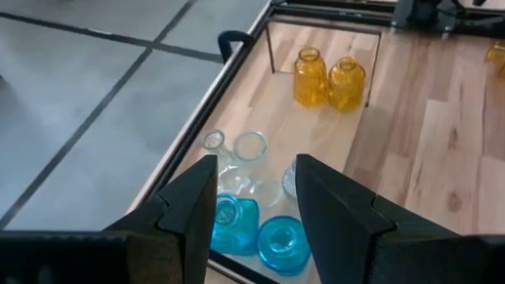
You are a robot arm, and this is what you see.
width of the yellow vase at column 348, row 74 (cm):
5.6
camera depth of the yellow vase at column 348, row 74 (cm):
51.8
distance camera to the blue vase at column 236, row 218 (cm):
39.6
